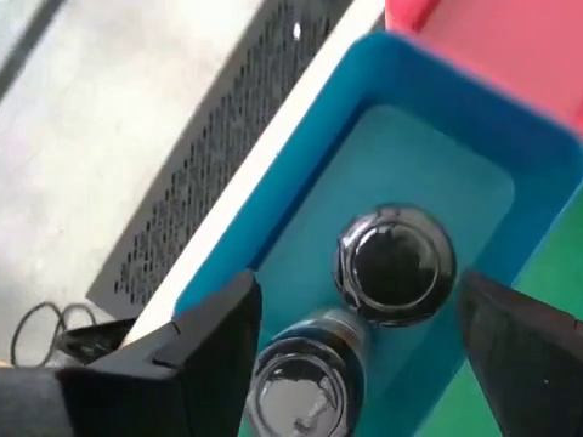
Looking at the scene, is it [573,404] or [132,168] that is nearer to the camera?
[573,404]

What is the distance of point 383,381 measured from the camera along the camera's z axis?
233 millimetres

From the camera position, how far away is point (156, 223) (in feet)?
1.96

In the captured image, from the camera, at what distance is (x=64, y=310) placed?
3.902ft

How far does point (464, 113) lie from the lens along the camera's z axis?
21.0 centimetres

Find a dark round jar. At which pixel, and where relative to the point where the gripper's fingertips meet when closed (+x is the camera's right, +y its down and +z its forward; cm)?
(394, 264), offset (1.8, -0.4, 3.0)

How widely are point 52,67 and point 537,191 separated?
5.007ft

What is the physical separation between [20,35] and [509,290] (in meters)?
1.73

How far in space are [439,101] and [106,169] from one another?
1.21 meters

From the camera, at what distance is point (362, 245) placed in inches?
5.58

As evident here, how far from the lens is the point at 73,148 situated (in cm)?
127.0

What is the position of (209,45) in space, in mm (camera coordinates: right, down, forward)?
(-247, -526, 1217)

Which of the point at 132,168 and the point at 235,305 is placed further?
the point at 132,168

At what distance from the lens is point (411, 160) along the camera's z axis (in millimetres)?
247

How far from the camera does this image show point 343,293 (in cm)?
14.4

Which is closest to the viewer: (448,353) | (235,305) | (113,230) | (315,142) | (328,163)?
(235,305)

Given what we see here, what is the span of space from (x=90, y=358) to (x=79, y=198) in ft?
3.73

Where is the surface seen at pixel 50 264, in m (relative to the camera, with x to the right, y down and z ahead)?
(-0.724, 0.138, 1.231)

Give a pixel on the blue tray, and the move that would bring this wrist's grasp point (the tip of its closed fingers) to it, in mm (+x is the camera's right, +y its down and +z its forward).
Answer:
(462, 170), offset (89, -50, 130)
